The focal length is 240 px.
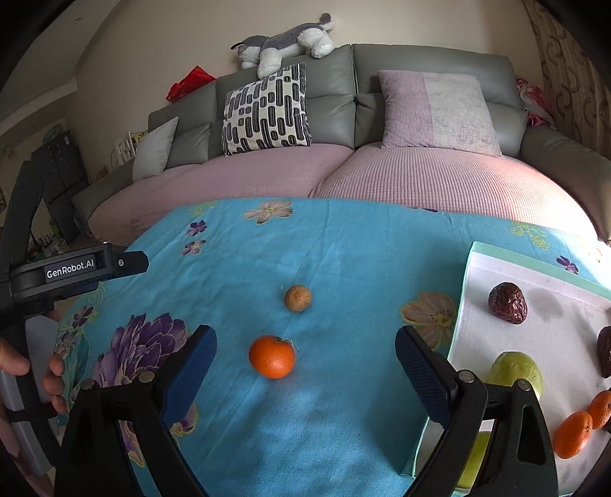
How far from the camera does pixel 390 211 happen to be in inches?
12.87

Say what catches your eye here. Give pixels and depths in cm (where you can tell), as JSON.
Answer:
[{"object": "small brown round fruit", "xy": [298, 297], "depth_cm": 21.4}, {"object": "orange mandarin", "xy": [272, 356], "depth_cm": 15.7}, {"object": "green fruit", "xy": [516, 369]}, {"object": "blue flowered cloth", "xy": [344, 268], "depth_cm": 25.7}, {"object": "white tray", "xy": [535, 275]}, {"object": "plush dog", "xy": [286, 38]}]

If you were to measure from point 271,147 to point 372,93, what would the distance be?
1.616 feet

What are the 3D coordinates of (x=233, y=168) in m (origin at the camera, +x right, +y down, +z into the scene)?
(-0.229, -0.303, 0.687)

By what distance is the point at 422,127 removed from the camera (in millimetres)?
551

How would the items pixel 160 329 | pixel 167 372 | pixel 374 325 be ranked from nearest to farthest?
pixel 167 372 < pixel 374 325 < pixel 160 329

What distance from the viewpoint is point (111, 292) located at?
281 mm

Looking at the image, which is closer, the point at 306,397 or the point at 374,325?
the point at 306,397

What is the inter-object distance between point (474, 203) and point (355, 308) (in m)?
0.327

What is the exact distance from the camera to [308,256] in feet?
0.926

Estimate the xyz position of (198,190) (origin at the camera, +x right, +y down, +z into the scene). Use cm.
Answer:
(-31.1, -21.3, 61.8)

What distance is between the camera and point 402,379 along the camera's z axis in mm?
149

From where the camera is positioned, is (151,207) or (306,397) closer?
(306,397)

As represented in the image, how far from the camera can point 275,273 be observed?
10.59 inches

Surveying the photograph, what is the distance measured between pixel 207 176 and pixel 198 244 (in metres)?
0.449

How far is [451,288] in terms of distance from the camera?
206 mm

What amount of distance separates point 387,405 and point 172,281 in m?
0.294

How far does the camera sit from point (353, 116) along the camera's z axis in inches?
31.99
